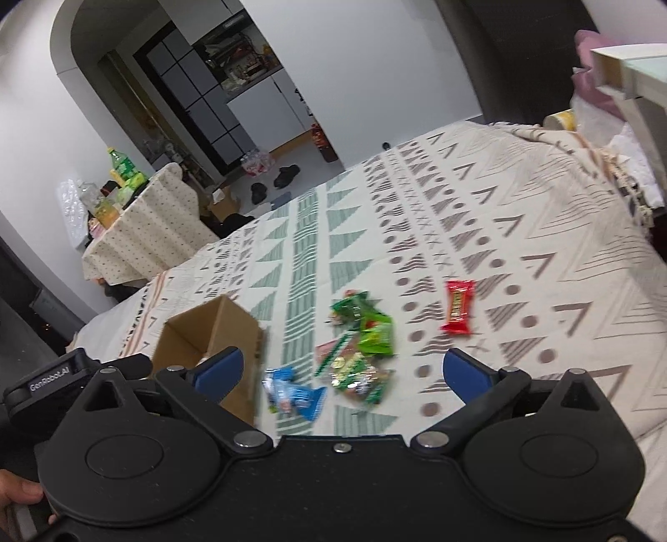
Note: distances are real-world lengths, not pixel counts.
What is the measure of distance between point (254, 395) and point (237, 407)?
0.048 metres

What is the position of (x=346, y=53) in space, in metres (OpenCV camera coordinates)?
(0.022, -1.074, 1.236)

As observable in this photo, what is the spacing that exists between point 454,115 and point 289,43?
94.4 cm

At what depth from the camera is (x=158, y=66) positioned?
2384 millimetres

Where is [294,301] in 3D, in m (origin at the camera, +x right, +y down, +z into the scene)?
(-0.077, 0.045, 0.502)

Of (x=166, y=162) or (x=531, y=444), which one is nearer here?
(x=531, y=444)

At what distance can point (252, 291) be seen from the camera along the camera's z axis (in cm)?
58.6

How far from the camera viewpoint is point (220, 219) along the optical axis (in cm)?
217.0

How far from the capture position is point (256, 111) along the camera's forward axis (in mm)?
2475

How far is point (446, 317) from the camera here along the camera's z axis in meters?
0.337

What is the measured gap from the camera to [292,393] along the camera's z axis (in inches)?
13.01

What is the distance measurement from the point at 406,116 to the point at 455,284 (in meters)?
1.438

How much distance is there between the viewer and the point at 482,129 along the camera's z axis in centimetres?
52.4

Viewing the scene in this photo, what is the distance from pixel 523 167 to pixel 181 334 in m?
0.617

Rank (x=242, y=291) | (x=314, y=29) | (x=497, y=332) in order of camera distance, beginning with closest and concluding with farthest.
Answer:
(x=497, y=332), (x=242, y=291), (x=314, y=29)

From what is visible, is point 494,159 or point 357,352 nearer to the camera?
point 357,352

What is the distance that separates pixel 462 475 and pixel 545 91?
28.60 inches

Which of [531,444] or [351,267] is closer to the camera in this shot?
[531,444]

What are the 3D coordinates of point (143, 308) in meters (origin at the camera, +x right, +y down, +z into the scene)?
(-0.633, 0.111, 0.842)

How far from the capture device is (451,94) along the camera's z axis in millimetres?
1384

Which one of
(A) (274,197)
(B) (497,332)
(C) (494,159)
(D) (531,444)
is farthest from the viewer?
(A) (274,197)

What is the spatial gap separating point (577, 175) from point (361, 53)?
134.4cm

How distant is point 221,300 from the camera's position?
42.0cm
